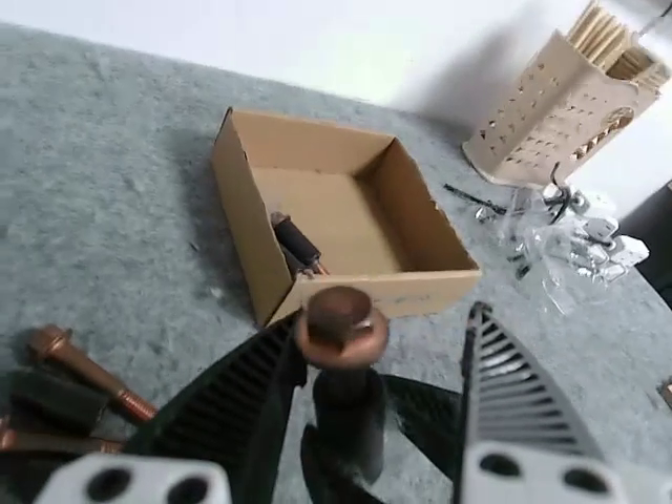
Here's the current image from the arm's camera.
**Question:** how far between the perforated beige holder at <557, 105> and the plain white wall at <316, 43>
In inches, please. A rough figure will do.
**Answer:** 10

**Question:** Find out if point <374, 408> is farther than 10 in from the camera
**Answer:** No.

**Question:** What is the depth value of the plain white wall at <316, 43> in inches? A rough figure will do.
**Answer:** 18

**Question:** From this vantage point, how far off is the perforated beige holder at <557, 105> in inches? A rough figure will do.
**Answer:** 19

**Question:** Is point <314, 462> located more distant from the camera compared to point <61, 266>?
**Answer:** No.

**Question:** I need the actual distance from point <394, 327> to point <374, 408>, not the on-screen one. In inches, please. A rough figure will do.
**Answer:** 8

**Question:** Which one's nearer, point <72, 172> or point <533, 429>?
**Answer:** point <533, 429>

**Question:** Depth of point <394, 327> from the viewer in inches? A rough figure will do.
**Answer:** 13

